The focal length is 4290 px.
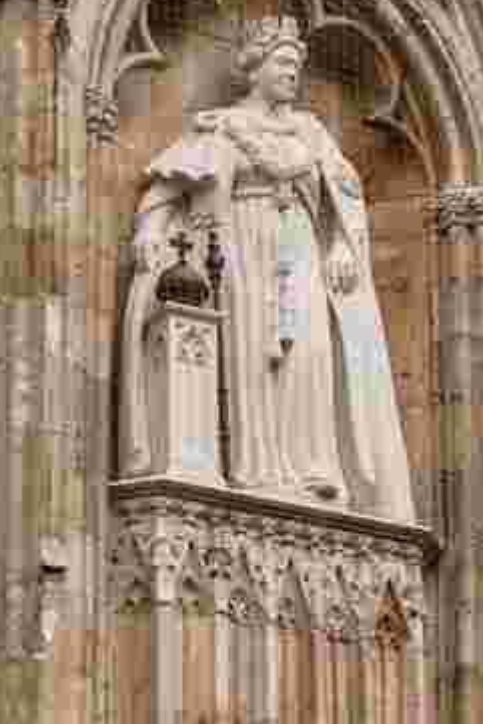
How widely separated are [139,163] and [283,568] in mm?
2013

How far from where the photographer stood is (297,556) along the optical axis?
61.0 ft

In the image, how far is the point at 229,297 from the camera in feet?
62.2

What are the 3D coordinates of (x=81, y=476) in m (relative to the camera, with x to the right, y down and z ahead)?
(-0.68, 0.48, 18.14)

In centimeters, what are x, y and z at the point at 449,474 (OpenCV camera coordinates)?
(93, 50, 1929)

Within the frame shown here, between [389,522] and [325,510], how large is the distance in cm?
35

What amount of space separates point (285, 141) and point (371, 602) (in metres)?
2.16

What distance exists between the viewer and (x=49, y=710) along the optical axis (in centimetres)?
1763

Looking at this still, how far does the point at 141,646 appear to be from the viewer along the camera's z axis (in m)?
18.1

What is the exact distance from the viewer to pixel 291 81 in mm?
19585

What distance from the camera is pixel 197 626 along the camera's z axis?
59.9 feet

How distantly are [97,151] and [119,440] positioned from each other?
1.31 m

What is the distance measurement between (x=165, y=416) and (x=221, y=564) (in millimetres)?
680

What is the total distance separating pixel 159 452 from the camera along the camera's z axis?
18403 millimetres

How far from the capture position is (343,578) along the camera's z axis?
18737 millimetres

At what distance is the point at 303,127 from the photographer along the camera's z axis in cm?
1955

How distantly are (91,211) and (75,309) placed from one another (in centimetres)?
51

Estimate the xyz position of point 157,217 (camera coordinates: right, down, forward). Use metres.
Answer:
(-0.37, -0.64, 18.93)
